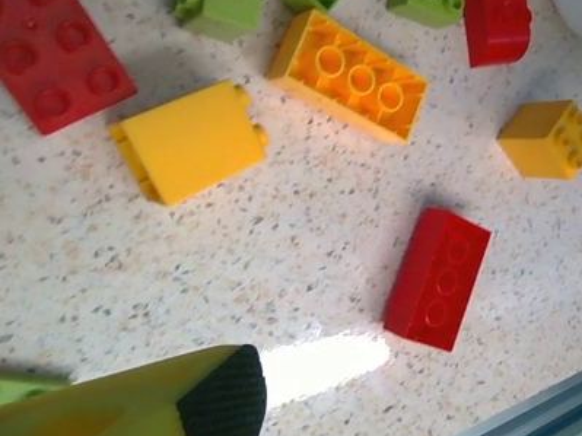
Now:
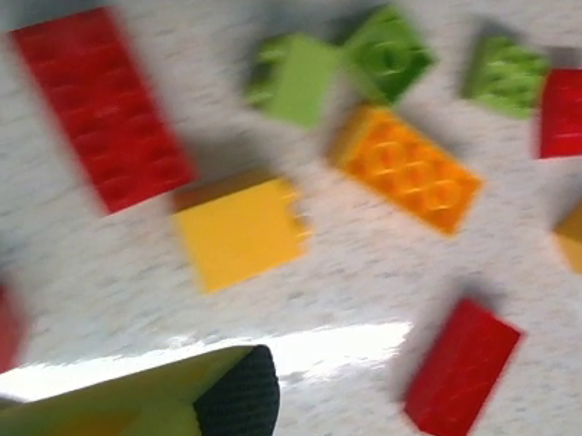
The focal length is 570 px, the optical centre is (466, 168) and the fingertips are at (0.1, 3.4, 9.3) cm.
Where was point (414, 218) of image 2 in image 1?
[366, 127]
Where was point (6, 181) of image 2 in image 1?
out of view
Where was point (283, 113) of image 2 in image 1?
[218, 12]
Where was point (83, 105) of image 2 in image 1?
[2, 17]
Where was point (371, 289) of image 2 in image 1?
[333, 208]
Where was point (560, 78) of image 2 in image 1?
out of view
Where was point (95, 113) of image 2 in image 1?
[17, 26]
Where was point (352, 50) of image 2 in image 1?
out of view
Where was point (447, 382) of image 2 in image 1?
[424, 293]
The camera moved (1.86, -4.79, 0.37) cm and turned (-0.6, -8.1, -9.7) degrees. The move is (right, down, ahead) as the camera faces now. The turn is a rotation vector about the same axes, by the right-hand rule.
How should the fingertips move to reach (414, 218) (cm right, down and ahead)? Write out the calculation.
In image 1: (366, 127)
Lens distortion: small
Without the rotation = (366, 127) rotated by (0.6, 8.1, 9.7) degrees = (456, 112)
Disparity in y = 112 - 218 = -106 px
Pixels from centre = 112 - 168 = -56 px
Depth = (focal length * move down - pixels from centre * move ahead) / disparity = (570 * (-4.79) - (-56) * 0.37) / (-106) = (-2730.3 - (-20.72)) / (-106) = -2709.58 / (-106) = 25.6 cm
Right of the camera = (x - centre x) * depth / focal length = (414 - 466) * 25.6 / 570 = -2.3 cm
Down from the camera = (y - centre y) * depth / focal length = (218 - 168) * 25.6 / 570 = 2.2 cm
From the fingertips = (right, down, depth) - fingertips = (-2.3, 2.2, 25.6) - (0.1, 3.4, 9.3) = (-2.4, -1.2, 16.3) cm
Would closing now pinch that exact spot? no
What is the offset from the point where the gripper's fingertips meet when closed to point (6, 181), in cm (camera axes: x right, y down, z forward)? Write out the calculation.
In image 1: out of view, so can't triangulate
Depth by eye ≈ 18.9 cm
Right of the camera ≈ -15.5 cm
Down from the camera ≈ 0.4 cm
From the fingertips = (right, down, depth) - fingertips = (-15.5, 0.4, 18.9) - (0.1, 3.4, 9.3) = (-15.6, -3.0, 9.6) cm
Would closing now pinch that exact spot? no
